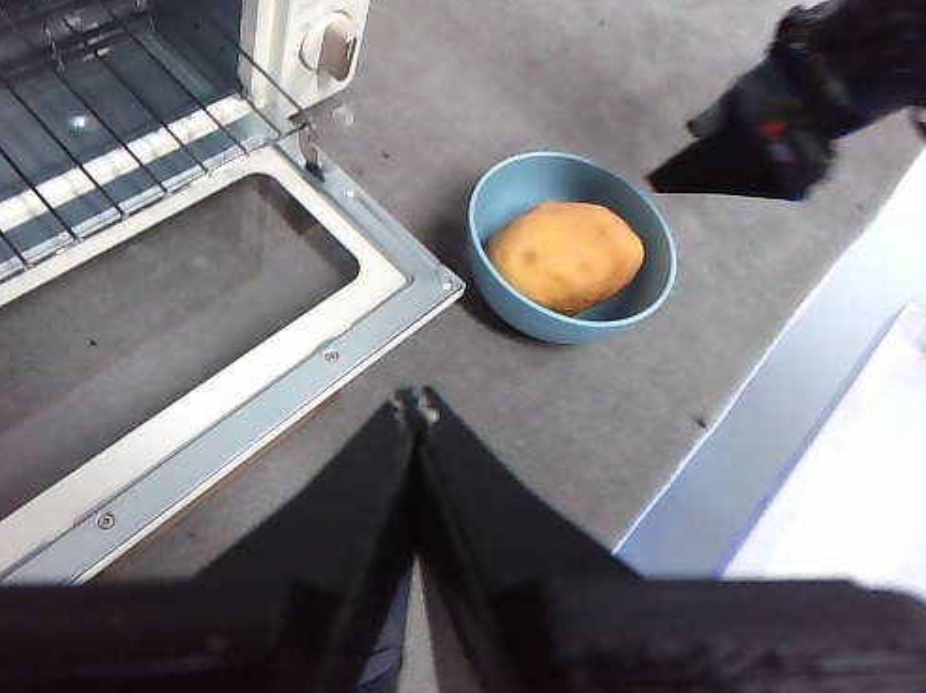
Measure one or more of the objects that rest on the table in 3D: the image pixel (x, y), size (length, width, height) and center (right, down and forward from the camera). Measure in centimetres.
1. blue bowl: [519, 183], [11.9, 11.9, 5.5], [5.2, -5.0, 50.1] cm

